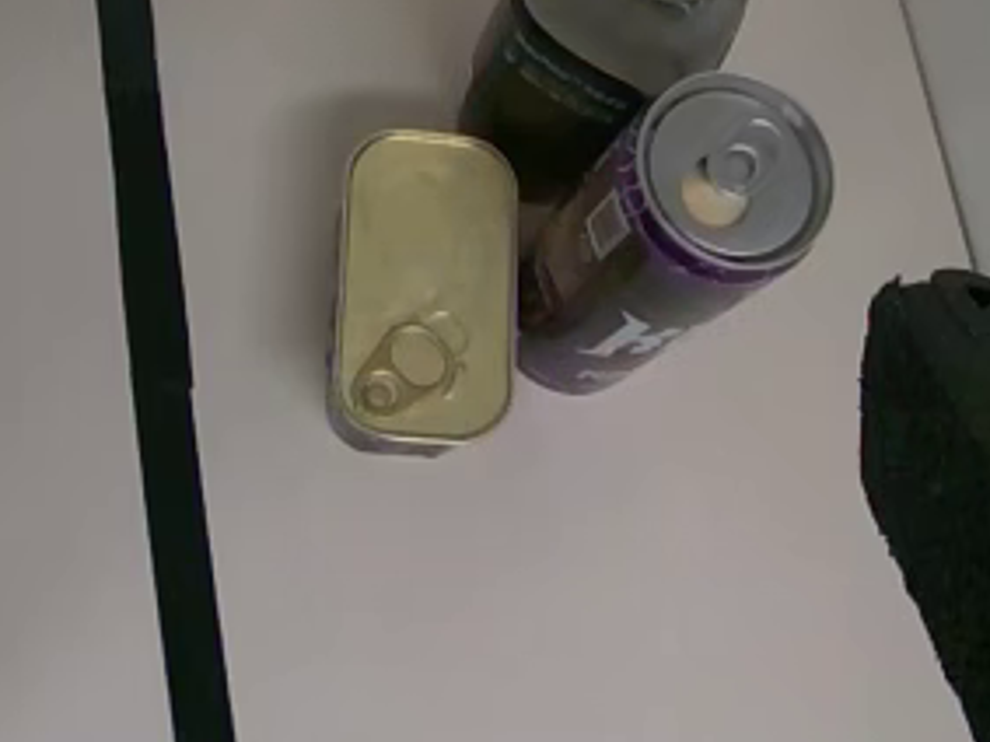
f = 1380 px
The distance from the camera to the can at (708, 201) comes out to 35.2 cm.
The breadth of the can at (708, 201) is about 5.1 cm.
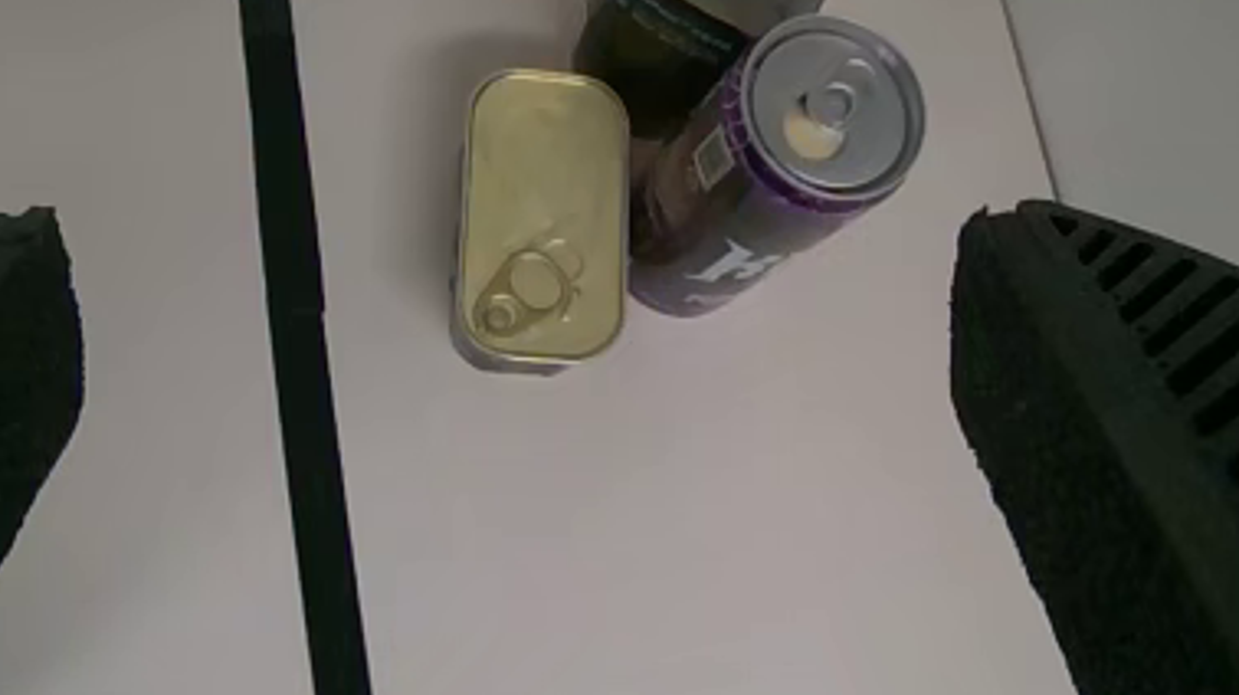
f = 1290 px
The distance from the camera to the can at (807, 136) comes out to 35.2 cm.
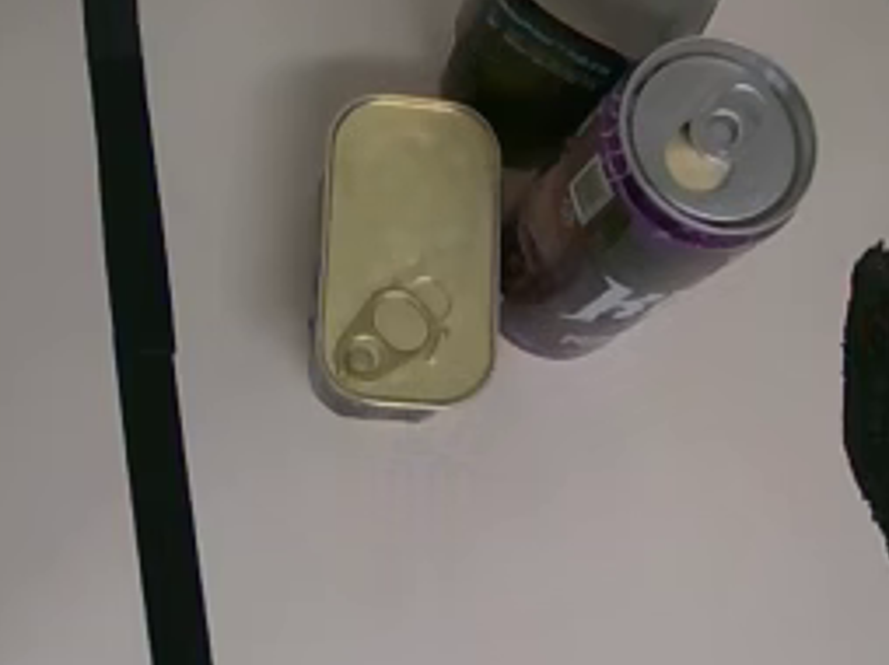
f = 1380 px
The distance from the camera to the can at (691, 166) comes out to 35.2 cm.
